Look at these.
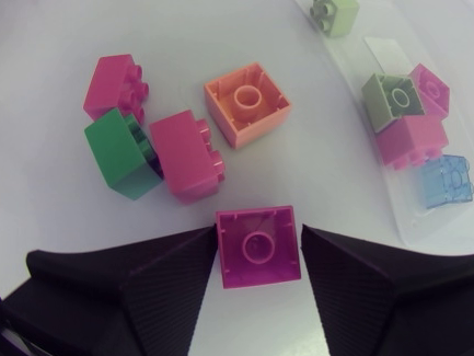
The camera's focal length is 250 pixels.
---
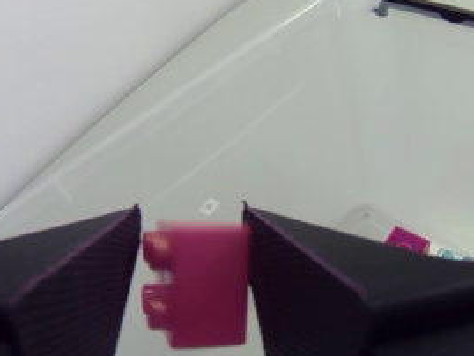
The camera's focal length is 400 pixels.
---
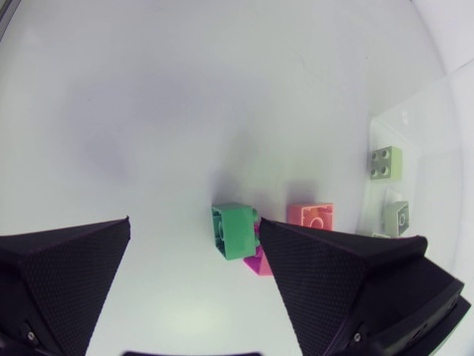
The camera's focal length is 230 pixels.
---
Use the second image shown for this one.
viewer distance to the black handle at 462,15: 17.5cm.
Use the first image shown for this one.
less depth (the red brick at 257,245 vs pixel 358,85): The red brick at 257,245.
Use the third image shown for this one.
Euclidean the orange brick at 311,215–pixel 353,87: 15.3cm.
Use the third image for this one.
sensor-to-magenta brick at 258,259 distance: 14.3cm.
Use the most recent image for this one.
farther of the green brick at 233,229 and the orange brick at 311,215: The orange brick.
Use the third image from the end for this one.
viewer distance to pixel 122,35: 14.8cm.
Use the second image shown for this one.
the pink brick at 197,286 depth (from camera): 9.4cm.
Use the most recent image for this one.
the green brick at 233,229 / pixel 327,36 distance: 23.2cm.
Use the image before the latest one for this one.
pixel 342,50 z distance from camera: 25.0cm.
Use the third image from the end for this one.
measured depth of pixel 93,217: 11.7cm.
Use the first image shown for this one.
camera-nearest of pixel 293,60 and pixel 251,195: Pixel 251,195.
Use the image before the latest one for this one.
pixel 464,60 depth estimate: 19.5cm.
